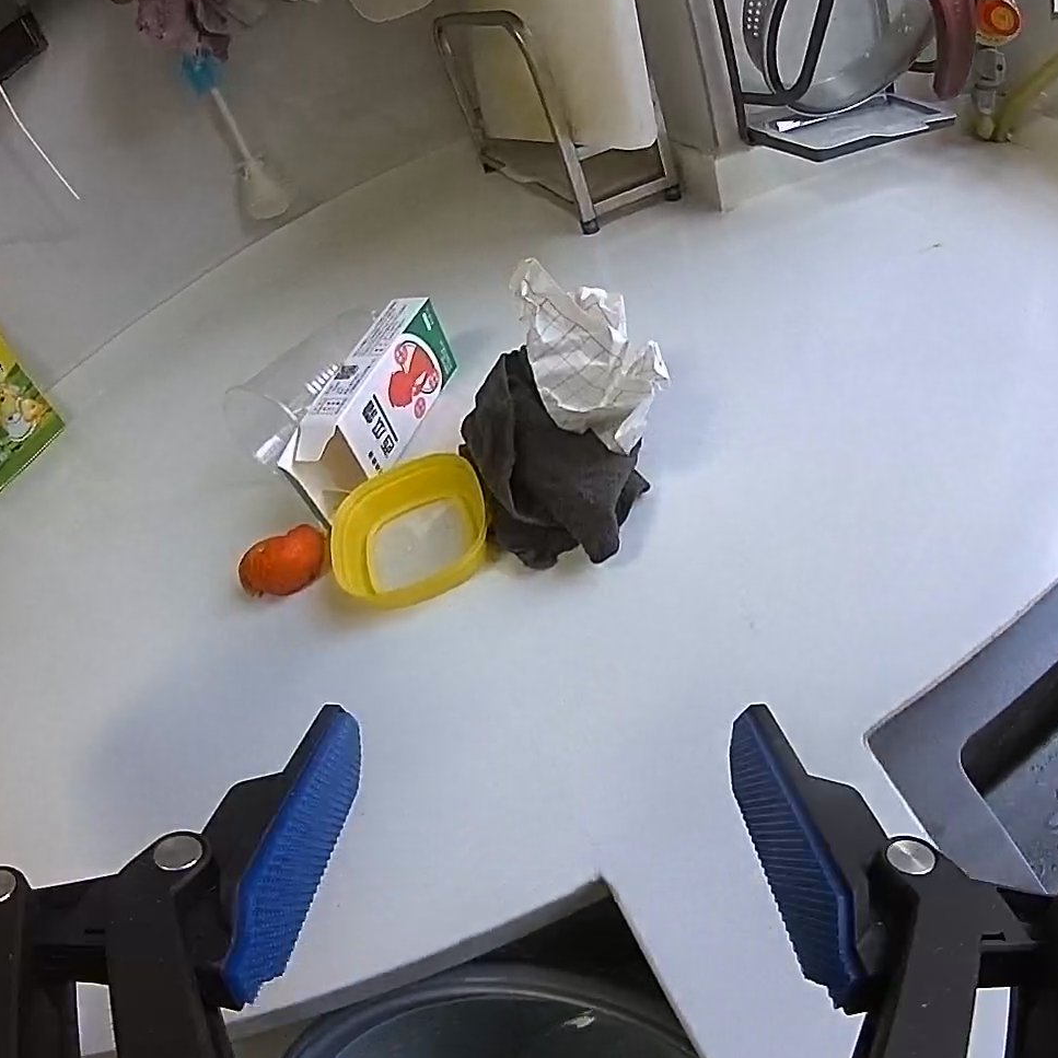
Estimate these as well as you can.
The dark cloth at (551, 472), compared to the orange peel, appears on the right side in the image.
The side of the image the dark cloth at (551, 472) must move toward to reach the small open carton at (387, 402) is the left.
In the image, the crumpled paper at (591, 352) is, relative to the yellow-rimmed lid, on the right.
The crumpled paper at (591, 352) is the target; the vertical direction the yellow-rimmed lid needs to travel in the image is up.
The vertical direction in the picture that takes the orange peel to the crumpled paper at (591, 352) is up.
